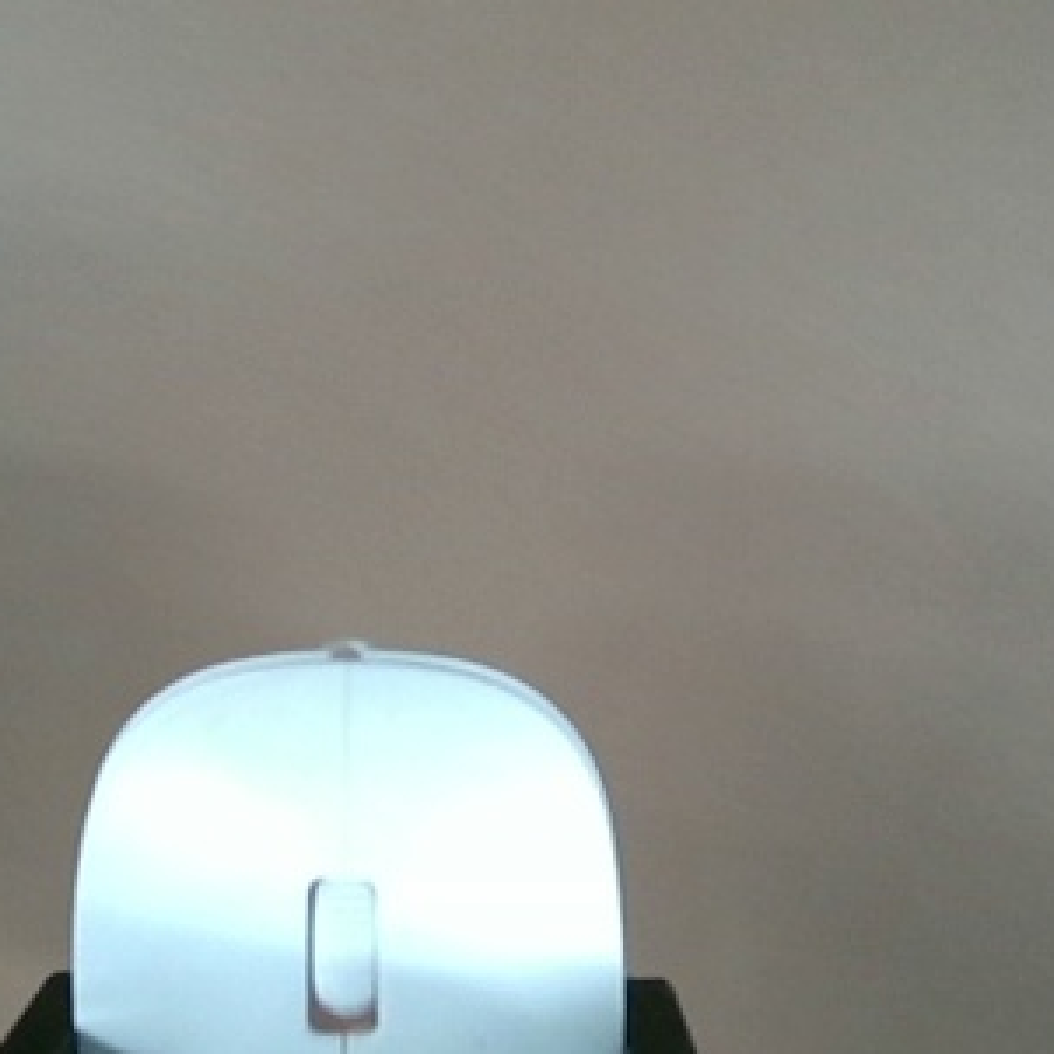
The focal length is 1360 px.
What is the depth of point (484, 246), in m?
0.28
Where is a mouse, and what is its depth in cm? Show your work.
Position in the image: (348, 919)
Edges: (75, 1022), (621, 1022)
Apparent size = 621 - 75 = 546 px
True size ≈ 5.5 cm
Depth = focal length * true size / apparent size = 1360 * 5.5 / 546 = 13.7 cm
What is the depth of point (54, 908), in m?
0.32
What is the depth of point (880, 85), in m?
0.27
